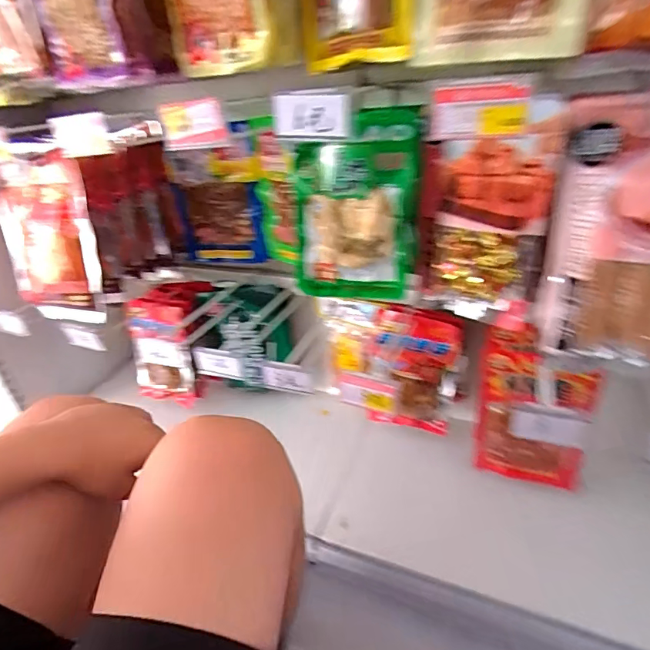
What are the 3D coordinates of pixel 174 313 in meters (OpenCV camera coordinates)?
(-0.312, -0.025, 0.920)

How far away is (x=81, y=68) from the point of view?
1.897ft

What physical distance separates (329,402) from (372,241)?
1.812ft

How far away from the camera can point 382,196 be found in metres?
0.509

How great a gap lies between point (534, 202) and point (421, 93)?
9.02 inches

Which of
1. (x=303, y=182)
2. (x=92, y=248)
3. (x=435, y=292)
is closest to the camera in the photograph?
(x=303, y=182)

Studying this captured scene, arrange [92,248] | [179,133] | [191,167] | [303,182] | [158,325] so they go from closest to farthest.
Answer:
1. [179,133]
2. [303,182]
3. [92,248]
4. [191,167]
5. [158,325]

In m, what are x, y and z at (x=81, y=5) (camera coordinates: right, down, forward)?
(-0.284, -0.372, 0.518)

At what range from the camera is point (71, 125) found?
0.526 metres

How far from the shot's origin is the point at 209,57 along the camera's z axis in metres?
0.562

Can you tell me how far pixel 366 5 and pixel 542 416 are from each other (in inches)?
22.66

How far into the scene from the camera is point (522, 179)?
472 millimetres

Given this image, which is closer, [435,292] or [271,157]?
[435,292]

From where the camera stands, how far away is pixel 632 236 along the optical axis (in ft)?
1.267

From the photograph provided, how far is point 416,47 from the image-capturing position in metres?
0.476

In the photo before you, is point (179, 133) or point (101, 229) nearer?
point (179, 133)

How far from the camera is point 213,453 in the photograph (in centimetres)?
36.4

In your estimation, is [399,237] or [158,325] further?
[158,325]

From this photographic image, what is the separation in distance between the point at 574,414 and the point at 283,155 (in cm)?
51.5

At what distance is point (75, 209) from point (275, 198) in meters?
0.303

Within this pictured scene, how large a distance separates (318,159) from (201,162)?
33.0 centimetres

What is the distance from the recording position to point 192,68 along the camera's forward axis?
601 millimetres

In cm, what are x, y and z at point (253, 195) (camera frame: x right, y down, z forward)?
(-12.2, -22.3, 76.3)
